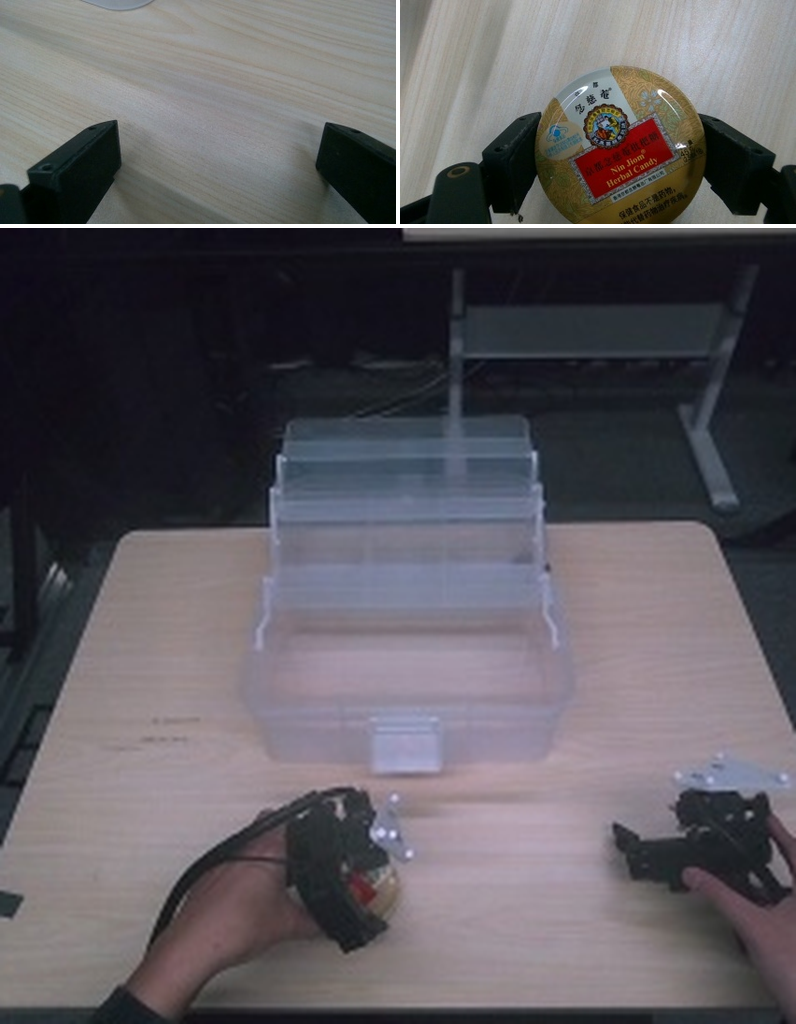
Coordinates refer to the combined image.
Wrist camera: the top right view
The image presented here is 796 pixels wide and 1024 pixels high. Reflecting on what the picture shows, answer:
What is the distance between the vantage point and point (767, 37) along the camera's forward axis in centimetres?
10.4

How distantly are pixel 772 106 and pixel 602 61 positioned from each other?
3.59 inches

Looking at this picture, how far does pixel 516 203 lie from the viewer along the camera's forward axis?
0.228 feet

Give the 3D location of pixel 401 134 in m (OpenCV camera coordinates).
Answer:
(-0.107, 0.012, 0.110)

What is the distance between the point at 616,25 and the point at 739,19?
0.064 meters

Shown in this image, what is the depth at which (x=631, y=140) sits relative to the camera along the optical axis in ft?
0.233

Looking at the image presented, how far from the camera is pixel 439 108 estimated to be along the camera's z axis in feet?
0.359

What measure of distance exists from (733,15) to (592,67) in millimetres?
78

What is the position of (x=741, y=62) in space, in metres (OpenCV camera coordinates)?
(0.074, -0.026, 0.105)

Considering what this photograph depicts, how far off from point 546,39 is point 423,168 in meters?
0.097

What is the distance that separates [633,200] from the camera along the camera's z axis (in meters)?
0.071

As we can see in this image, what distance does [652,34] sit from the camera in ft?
0.349

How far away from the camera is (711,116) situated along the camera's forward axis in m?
0.105

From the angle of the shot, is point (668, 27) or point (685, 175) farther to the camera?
point (668, 27)

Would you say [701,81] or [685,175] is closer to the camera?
[685,175]

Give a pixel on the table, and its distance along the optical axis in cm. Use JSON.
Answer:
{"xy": [493, 55], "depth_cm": 10.9}

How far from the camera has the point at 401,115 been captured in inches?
4.34
